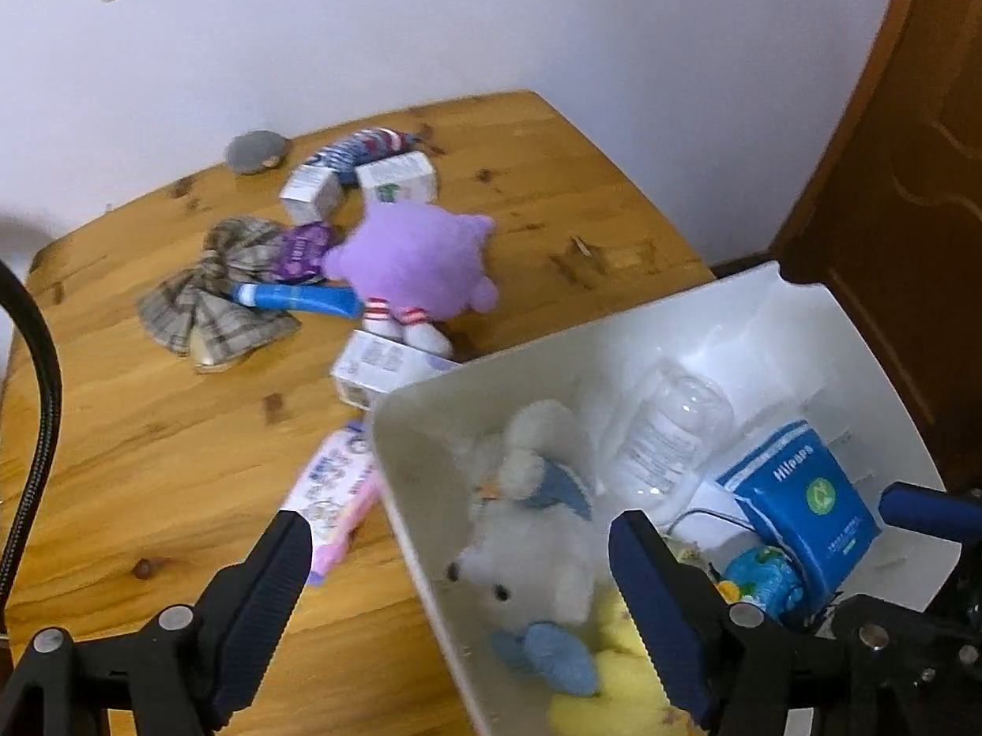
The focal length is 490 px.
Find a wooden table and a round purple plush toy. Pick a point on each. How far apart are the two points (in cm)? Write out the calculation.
Wooden table: at (154, 463), depth ≈ 30.6 cm
Round purple plush toy: at (411, 254), depth ≈ 31.1 cm
Gap in the image plane ≈ 24.0 cm
Depth gap = 31.1 − 30.6 = 0.5 cm
Distance = √(gap in the image plane² + depth gap²) = √(24.0² + 0.5²) = 24.0 cm
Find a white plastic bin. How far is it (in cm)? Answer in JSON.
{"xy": [825, 353], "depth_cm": 27.0}
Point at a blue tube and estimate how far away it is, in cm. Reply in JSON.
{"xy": [297, 296], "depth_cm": 34.9}
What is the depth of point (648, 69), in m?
0.580
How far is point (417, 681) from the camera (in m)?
0.240
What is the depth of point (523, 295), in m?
0.379
